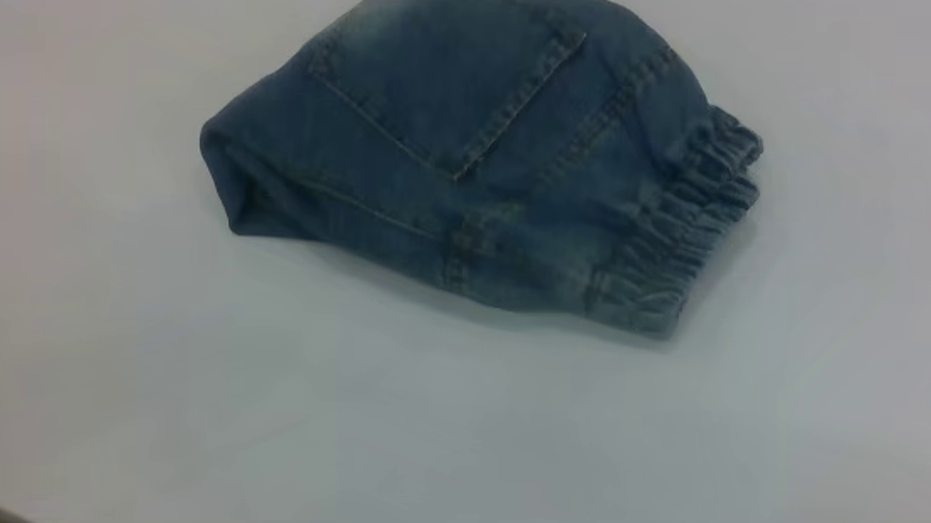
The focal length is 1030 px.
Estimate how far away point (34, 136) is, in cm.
64.9
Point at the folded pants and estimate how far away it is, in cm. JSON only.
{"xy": [479, 149], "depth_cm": 53.1}
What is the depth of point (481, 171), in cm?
52.5
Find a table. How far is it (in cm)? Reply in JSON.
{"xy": [513, 486], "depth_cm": 47.2}
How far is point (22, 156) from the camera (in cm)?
63.8
